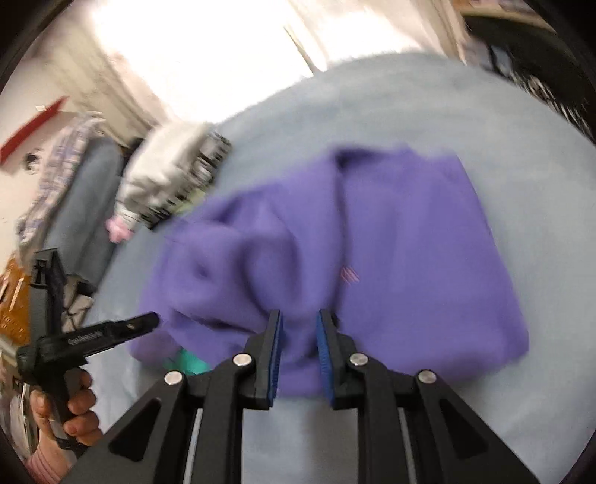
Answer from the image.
Q1. Of the two, point (426, 338) and point (200, 313), which is closest to the camera? Answer in JSON.
A1. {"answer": "point (426, 338)"}

Q2. I want to know how far point (427, 320) is from point (400, 301). [mm] Answer in JSON.
A2. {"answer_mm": 31}

Q3. What is the depth value of point (400, 301)? [mm] Answer in JSON.
A3. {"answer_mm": 178}

Q4. Need depth of point (421, 222) from the camera. [mm] Answer in JSON.
A4. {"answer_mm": 209}

Q5. Tell me the distance between the camera and point (113, 226). [mm] Answer in JSON.
A5. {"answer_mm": 670}

Q6. Depth reading at point (427, 320)? [mm] Answer in JSON.
A6. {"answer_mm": 156}

Q7. What's the distance to point (208, 175) from the camera position? [mm] Answer in JSON.
A7. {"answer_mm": 524}

Q8. How far does point (208, 175) sit from point (200, 313)? [mm] Answer in JSON.
A8. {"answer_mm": 457}

